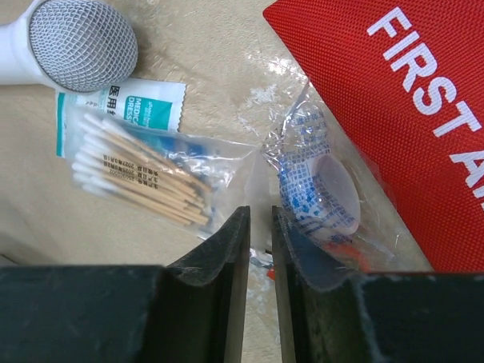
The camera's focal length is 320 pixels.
depth of the red pouch at [408, 58]
Use m. Number only.

0.105

What's the sideways correction so the jaws line up with the red pouch at [408, 58]? Use m. Number only. Positive means left.

-0.051

